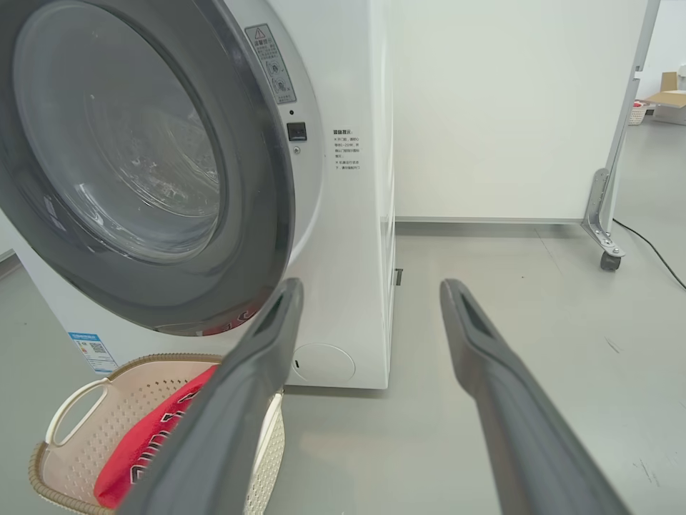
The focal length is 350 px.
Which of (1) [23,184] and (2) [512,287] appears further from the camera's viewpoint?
(2) [512,287]

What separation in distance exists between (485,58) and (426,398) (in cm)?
76.8

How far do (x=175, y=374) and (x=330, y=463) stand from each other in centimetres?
27.0

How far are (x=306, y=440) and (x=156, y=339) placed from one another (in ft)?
0.972

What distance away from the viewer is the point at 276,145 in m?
0.336

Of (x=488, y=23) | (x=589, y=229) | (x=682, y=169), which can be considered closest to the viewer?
(x=488, y=23)

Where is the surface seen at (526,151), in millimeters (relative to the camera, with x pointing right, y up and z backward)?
(477, 276, -910)

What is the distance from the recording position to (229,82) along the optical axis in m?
0.312

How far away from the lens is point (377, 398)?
593 mm

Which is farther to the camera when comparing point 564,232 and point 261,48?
point 564,232

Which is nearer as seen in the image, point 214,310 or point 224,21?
point 224,21

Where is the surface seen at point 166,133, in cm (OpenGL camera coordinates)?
(-21.9, 15.3, -45.4)

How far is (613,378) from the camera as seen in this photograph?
0.573m

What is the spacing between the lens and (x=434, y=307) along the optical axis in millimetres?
801

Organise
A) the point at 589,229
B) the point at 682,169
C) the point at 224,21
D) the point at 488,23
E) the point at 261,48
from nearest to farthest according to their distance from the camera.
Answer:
the point at 224,21 → the point at 261,48 → the point at 488,23 → the point at 589,229 → the point at 682,169

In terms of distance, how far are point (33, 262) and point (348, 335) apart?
502 mm

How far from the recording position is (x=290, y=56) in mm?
370

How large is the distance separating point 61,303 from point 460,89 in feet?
3.077

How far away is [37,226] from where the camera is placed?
0.488 metres

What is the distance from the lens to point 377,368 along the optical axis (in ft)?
1.804

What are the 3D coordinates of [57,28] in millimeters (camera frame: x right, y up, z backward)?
(-315, 253, -401)

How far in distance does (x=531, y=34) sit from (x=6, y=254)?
154.8 centimetres

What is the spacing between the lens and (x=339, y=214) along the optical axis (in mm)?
430
